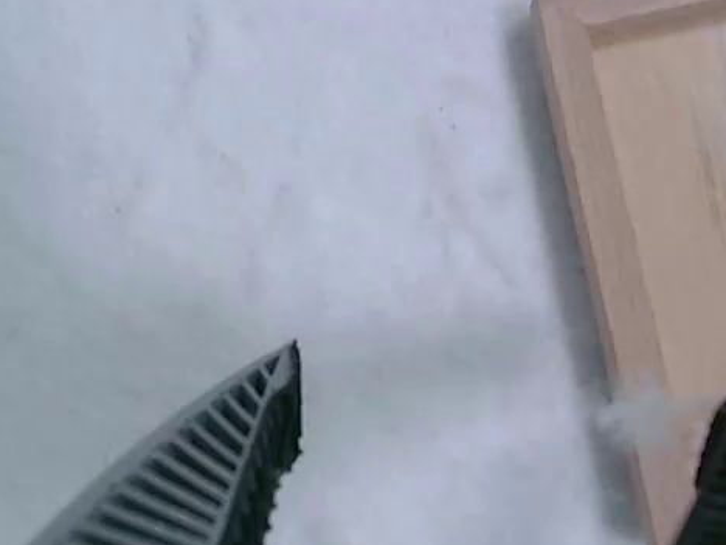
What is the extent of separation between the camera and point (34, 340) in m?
0.158

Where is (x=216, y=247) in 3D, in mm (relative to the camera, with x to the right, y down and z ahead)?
(-33, -6, 155)

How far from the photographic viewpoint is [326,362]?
0.498 feet

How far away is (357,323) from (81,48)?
0.090 m

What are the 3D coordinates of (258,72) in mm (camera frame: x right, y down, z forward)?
(-24, -45, 156)

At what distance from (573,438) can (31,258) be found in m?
0.125

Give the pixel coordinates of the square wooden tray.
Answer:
(576, 106)

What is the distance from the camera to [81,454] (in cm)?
15.6

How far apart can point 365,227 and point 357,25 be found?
0.045 m

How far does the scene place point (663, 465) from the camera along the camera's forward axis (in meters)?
0.140

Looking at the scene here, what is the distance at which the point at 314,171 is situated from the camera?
0.154 m

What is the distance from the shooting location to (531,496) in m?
0.147

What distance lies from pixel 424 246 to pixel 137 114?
0.072 m

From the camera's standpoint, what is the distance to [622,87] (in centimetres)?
14.7

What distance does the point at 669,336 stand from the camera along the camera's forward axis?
144 mm
